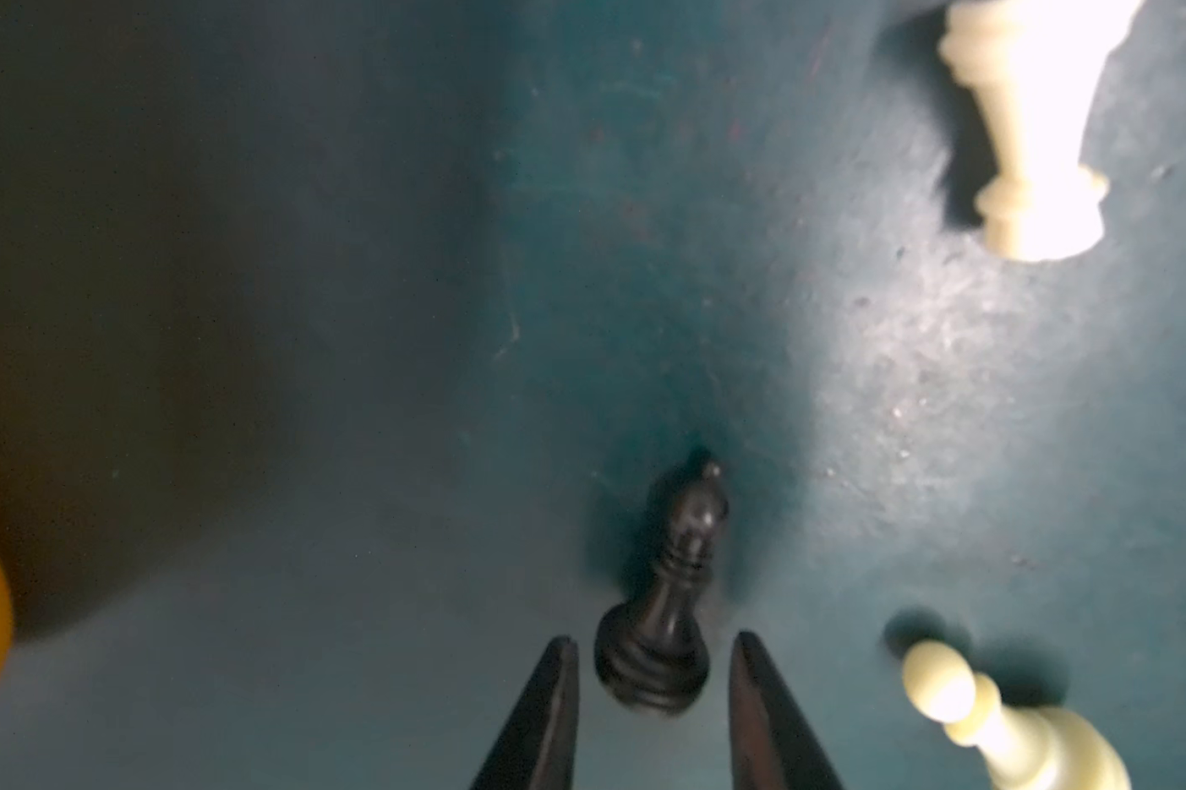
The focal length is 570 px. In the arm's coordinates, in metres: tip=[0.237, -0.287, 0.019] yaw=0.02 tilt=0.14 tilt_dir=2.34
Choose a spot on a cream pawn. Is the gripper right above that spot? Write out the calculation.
Cream pawn: at (1017, 760)
Where the gripper would land: (653, 677)
Error right in the picture ≈ 0.059 m
Error up in the picture ≈ -0.008 m
Picture right, in the arm's axes = (cos(yaw), sin(yaw)) = (cos(0.02), sin(0.02)) = (1.000, 0.020)
Picture up, in the arm's axes = (-sin(yaw), cos(yaw)) = (-0.020, 1.000)
Move = error right × picture right + error up × picture up = 0.059 × (1.000, 0.020) + (-0.008) × (-0.020, 1.000) = (0.059, -0.007) m
Goal = tip + move = (0.237, -0.287) + (0.059, -0.007) = (0.296, -0.294) m
Distance to move = √(0.059² + (-0.007)²) = 0.059 m
Lined up (within 0.02 m)? 0.059 ≥ 0.02, so no
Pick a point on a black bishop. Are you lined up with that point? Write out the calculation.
Black bishop: at (683, 541)
Where the gripper would land: (653, 677)
Error right in the picture ≈ 0.004 m
Error up in the picture ≈ 0.024 m
Picture right, in the arm's axes = (cos(yaw), sin(yaw)) = (cos(0.02), sin(0.02)) = (1.000, 0.020)
Picture up, in the arm's axes = (-sin(yaw), cos(yaw)) = (-0.020, 1.000)
Move = error right × picture right + error up × picture up = 0.004 × (1.000, 0.020) + 0.024 × (-0.020, 1.000) = (0.004, 0.024) m
Goal = tip + move = (0.237, -0.287) + (0.004, 0.024) = (0.241, -0.263) m
Distance to move = √(0.004² + 0.024²) = 0.024 m
Lined up (within 0.02 m)? 0.024 ≥ 0.02, so no
